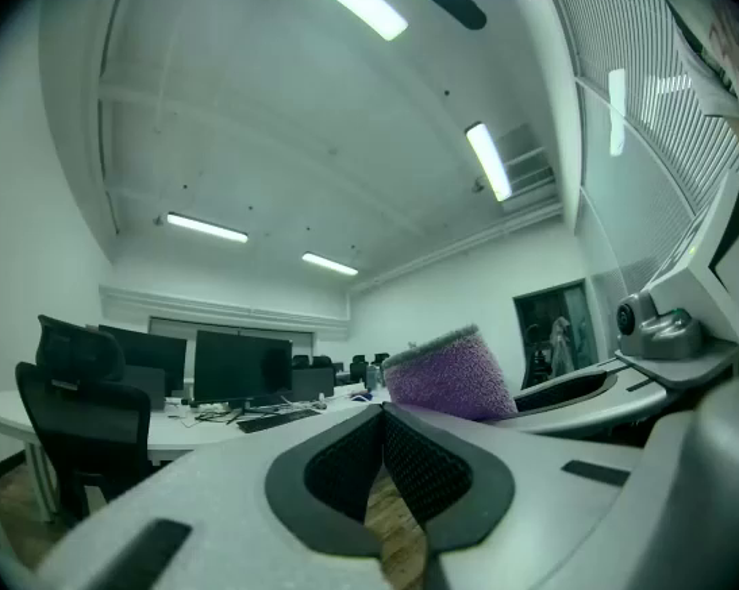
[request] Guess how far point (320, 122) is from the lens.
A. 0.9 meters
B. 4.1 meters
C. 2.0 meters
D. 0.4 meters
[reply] C
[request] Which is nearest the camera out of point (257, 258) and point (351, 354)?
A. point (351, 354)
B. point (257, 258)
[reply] B
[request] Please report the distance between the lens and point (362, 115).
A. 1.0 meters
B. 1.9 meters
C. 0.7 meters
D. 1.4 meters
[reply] B
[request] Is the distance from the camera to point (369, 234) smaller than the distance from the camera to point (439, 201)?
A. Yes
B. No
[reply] B
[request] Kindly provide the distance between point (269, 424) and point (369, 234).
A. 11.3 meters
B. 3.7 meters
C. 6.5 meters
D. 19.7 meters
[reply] B
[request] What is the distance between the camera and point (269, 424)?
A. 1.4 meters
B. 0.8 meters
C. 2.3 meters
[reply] B
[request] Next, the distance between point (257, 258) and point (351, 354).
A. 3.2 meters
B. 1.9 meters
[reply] A
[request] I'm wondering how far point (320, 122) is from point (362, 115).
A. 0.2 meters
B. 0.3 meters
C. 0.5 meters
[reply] C
